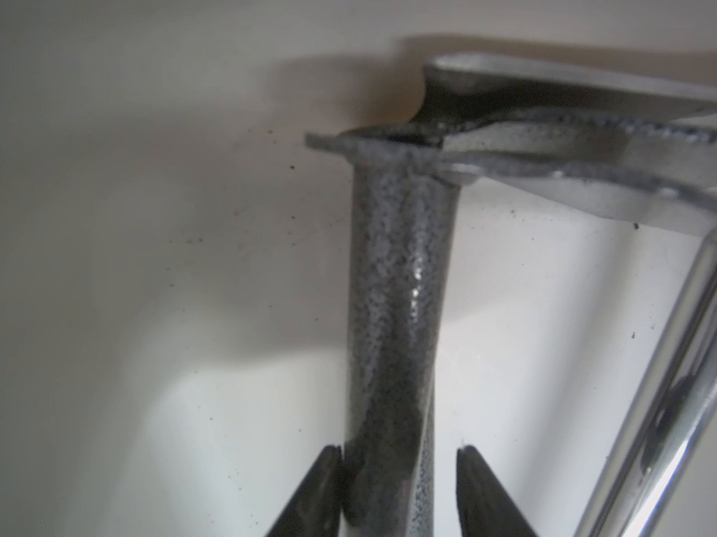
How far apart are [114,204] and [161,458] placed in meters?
0.097

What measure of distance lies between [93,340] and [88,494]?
66 mm

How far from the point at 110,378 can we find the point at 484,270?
0.149m

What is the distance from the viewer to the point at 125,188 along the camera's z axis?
10.8 cm

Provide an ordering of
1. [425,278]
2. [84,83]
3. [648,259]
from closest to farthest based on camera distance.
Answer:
1. [425,278]
2. [84,83]
3. [648,259]

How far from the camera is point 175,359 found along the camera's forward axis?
0.123m

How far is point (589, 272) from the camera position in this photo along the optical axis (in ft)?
0.398

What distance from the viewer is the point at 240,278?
4.63 inches

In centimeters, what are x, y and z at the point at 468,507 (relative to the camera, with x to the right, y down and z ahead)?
(2.9, 5.8, 7.4)

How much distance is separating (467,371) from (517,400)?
0.031 meters

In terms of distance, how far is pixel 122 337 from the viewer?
120mm

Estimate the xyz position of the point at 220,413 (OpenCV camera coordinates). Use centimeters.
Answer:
(-5.6, 5.7, 13.0)

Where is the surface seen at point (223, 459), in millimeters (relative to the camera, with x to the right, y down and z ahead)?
(-58, 78, 135)

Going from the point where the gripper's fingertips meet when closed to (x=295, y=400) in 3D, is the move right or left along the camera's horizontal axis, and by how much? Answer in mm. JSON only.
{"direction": "left", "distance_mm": 36}

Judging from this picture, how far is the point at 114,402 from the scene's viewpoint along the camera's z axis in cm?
12.5

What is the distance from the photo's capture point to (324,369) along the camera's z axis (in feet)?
0.414

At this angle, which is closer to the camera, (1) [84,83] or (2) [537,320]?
(1) [84,83]

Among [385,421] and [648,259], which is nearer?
[385,421]

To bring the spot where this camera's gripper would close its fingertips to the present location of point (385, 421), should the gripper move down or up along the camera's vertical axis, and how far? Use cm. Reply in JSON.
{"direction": "up", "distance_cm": 1.7}

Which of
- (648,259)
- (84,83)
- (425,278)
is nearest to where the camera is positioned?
(425,278)

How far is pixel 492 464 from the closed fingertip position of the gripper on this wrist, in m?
0.081

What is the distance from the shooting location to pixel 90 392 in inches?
4.87

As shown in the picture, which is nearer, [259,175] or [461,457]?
[461,457]

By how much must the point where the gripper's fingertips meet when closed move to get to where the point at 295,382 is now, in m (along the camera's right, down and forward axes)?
(-0.036, -0.008, 0.034)

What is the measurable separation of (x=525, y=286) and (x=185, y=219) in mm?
132

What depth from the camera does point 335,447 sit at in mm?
90

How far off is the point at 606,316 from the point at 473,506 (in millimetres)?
109
